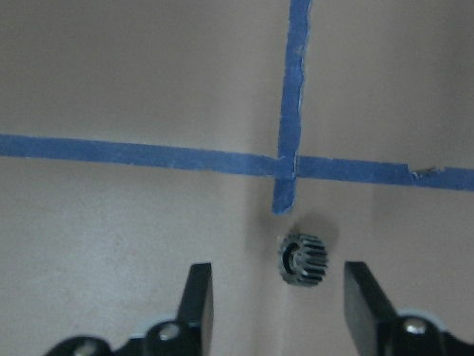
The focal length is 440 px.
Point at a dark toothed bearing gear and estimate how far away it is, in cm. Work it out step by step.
Pixel: (303, 254)
Edge pixels: (303, 234), (303, 285)
Size in the image = 285 − 234 = 51 px
Real size ≈ 2.2 cm
Distance from the camera = focal length × real size ÷ size in the image = 440 × 2.2 ÷ 51 = 19.0 cm
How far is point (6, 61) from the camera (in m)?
0.20
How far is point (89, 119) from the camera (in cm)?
20.3
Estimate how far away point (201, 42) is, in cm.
20.0
